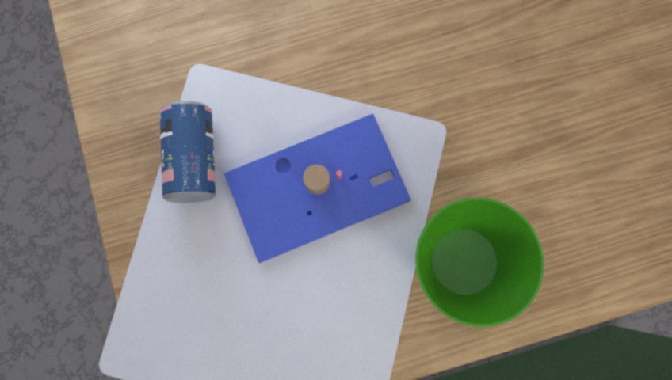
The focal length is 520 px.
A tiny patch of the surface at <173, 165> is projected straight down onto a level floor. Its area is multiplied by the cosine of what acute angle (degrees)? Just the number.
18
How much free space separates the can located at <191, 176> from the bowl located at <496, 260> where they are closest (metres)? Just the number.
0.26
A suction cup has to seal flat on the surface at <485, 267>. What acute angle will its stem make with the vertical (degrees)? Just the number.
0
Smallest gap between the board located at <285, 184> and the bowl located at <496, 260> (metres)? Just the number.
0.05
